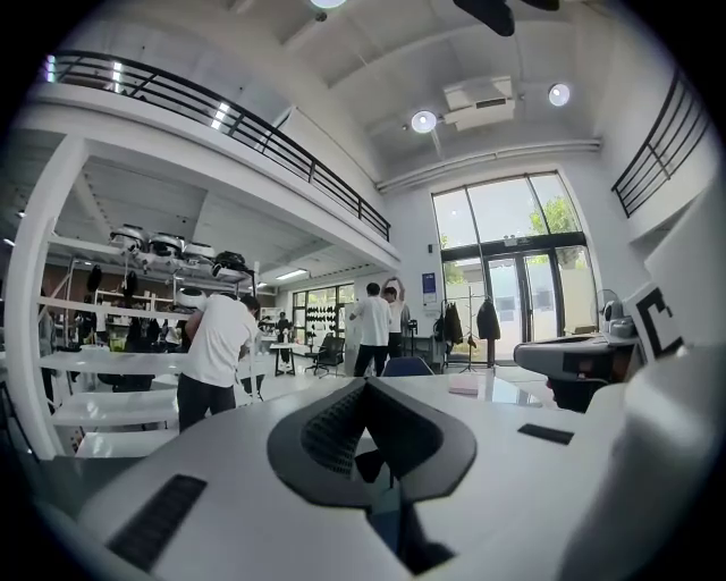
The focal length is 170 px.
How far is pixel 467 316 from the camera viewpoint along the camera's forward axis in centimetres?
346.2

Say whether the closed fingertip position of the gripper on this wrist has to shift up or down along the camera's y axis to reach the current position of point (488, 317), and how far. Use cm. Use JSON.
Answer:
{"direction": "down", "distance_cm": 41.6}

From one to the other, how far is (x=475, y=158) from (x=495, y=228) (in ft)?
5.891

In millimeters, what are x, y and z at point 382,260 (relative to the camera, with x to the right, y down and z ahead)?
(452, -730, 3738)

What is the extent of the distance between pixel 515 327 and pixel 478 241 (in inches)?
84.70

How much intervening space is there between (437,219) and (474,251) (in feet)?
4.287

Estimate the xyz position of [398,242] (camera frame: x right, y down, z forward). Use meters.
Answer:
(0.984, -1.388, 4.490)

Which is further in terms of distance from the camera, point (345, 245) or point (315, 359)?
point (315, 359)

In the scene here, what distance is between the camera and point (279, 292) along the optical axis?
581.1 centimetres

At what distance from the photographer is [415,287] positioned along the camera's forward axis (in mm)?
4102

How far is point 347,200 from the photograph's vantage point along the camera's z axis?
3.289 meters

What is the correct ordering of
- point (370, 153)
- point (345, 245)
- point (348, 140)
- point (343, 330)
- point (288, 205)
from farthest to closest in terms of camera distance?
1. point (343, 330)
2. point (370, 153)
3. point (348, 140)
4. point (345, 245)
5. point (288, 205)

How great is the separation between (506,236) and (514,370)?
2963mm

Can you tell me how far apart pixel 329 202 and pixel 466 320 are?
141.27 inches

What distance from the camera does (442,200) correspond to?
13.478ft

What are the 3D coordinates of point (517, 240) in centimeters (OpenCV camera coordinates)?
(354.8, -122.0, 302.4)

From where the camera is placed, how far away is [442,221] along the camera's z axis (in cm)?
405.4

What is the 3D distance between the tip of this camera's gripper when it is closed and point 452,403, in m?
0.909

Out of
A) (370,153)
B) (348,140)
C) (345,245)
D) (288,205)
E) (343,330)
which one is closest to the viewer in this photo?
(288,205)

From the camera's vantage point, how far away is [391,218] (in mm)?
4678

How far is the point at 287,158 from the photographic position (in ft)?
6.461

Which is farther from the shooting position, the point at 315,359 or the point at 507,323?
the point at 315,359

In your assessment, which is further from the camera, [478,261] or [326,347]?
[326,347]

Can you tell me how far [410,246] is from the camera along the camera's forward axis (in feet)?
14.133

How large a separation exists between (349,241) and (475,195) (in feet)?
12.057

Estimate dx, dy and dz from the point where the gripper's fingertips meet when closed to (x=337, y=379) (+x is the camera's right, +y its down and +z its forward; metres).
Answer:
(-0.191, 0.582, 1.063)

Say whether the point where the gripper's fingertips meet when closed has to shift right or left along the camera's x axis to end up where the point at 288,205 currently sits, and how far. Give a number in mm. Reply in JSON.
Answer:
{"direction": "left", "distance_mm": 881}
